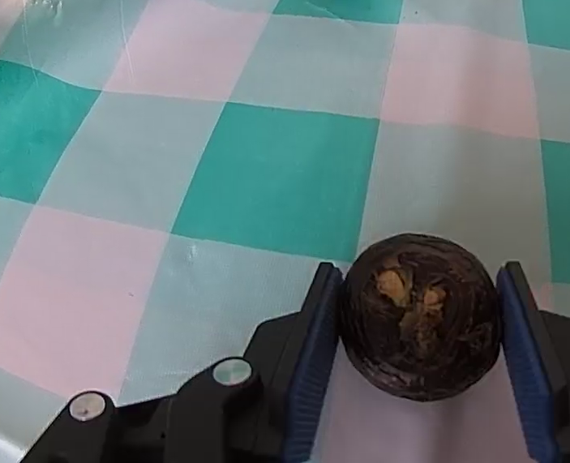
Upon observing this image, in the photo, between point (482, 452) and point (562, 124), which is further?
point (562, 124)

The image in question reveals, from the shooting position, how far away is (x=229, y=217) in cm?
15.2

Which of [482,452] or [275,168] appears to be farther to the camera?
[275,168]

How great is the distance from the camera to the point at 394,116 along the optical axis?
16.6cm

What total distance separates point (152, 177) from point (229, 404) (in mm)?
101

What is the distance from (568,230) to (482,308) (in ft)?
0.183

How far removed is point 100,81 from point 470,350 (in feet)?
0.566

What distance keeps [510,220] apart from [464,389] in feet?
0.193

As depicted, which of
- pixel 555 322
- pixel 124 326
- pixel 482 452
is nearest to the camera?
pixel 555 322

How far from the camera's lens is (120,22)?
19.2 cm

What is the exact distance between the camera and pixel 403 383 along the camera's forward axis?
10.5cm

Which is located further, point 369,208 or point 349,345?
point 369,208

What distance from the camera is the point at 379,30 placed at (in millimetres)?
193

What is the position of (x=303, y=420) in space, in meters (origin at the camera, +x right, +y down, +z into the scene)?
(0.002, 0.034, 0.086)

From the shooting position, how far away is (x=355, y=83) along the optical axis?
0.580ft

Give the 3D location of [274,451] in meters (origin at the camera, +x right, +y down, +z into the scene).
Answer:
(-0.003, 0.034, 0.074)

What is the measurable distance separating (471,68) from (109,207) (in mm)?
142

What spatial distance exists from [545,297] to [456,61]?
10.2 centimetres

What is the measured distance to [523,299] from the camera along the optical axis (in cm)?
9.4

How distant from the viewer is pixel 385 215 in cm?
14.5

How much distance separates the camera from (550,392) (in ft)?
0.233

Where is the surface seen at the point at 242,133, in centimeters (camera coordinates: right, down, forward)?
(-1.5, -3.3, 16.9)

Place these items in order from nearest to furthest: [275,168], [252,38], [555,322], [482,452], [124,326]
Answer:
[555,322], [482,452], [124,326], [275,168], [252,38]
